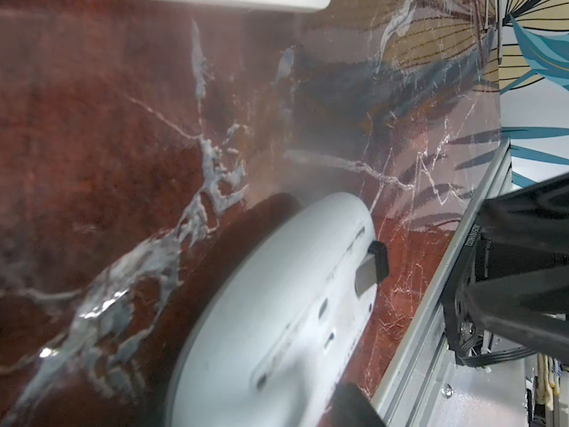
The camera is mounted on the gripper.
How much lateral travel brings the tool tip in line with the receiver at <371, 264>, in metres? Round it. right 0.04 metres
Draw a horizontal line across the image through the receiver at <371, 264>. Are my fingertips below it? yes
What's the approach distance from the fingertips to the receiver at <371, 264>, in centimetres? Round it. ~5 centimetres
